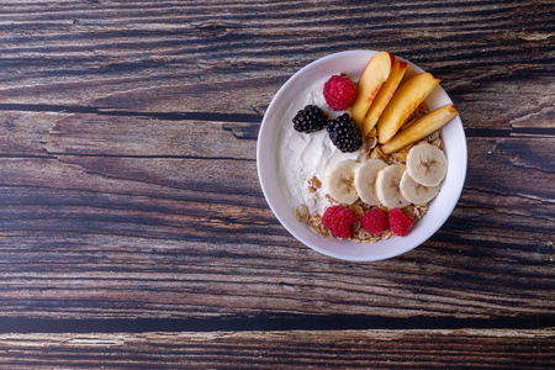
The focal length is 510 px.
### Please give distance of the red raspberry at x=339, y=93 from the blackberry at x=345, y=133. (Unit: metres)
0.031 metres.

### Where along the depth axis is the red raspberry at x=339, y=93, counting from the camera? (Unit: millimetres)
380 millimetres.

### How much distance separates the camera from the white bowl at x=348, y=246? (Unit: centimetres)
40.0 centimetres.

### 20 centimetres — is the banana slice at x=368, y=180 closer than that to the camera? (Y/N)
N.

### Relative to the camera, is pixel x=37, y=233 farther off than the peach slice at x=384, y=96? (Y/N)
Y.

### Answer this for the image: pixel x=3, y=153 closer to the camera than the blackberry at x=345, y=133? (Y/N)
N.

